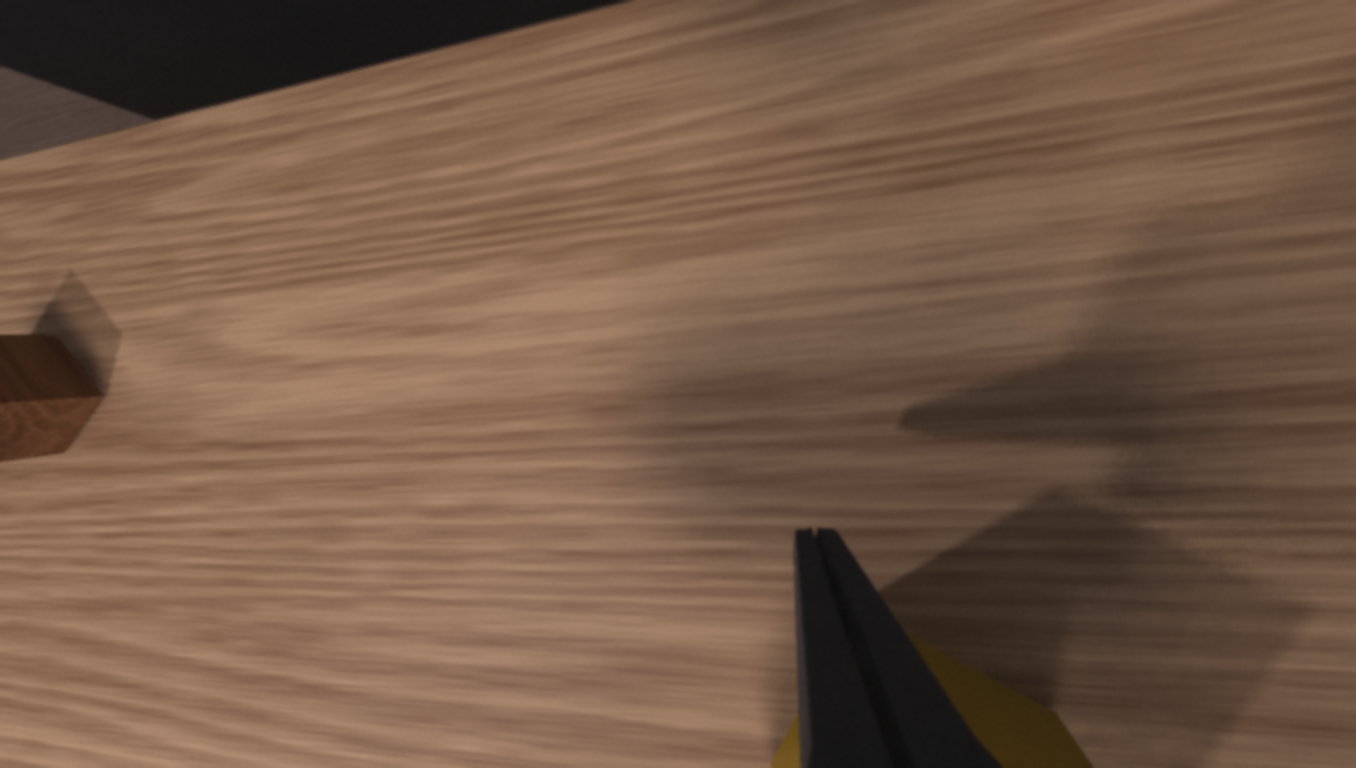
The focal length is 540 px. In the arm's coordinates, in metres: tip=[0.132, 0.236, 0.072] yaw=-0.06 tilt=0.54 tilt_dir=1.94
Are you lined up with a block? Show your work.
Block: pixel (40, 397)
Spot straight below the gripper: (811, 496)
Offset right in the picture ≈ -0.227 m
Offset up in the picture ≈ 0.025 m
Picture right, in the arm's axes = (cos(yaw), sin(yaw)) = (cos(-0.06), sin(-0.06)) = (0.998, -0.060)
Picture up, in the arm's axes = (-sin(yaw), cos(yaw)) = (0.060, 0.998)
Move = offset right × picture right + offset up × picture up = -0.227 × (0.998, -0.060) + 0.025 × (0.060, 0.998) = (-0.225, 0.039) m
New position = tip + move = (0.132, 0.236) + (-0.225, 0.039) = (-0.093, 0.275) m
Length of the move = √((-0.225)² + 0.039²) = 0.228 m
Lined up (within 0.02 m)? 0.228 ≥ 0.02, so no
